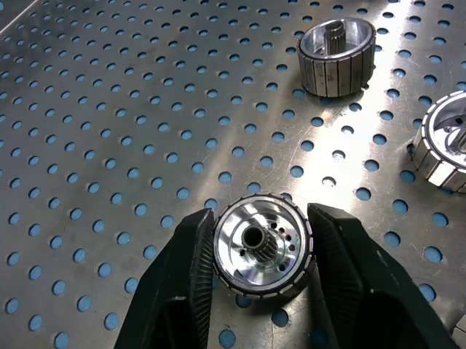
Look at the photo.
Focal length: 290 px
### How wide do my fingers need to spread to hold the metal roller at <337, 49>?
3.5 centimetres

### Depth estimate for the metal roller at <337, 49>, please.
13.8 centimetres

